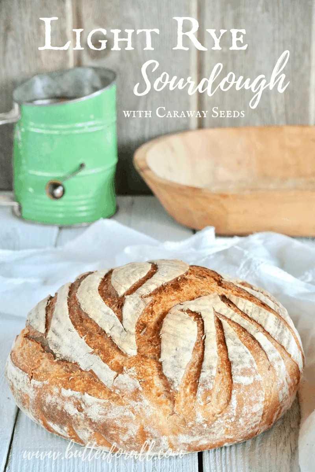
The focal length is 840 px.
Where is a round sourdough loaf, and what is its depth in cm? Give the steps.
Position in the image: (156, 358)
Opposite edges: (8, 361), (303, 356)
Span in the image = sqrt((303 - 8)**2 + (361 - 356)**2) = 295 px
Real span ~ 24.0 cm
Depth = focal length * real span / span in the image = 840 * 24.0 / 295 = 68.3 cm
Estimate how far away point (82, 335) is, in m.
0.691
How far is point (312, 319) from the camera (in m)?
0.812
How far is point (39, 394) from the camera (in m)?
0.680
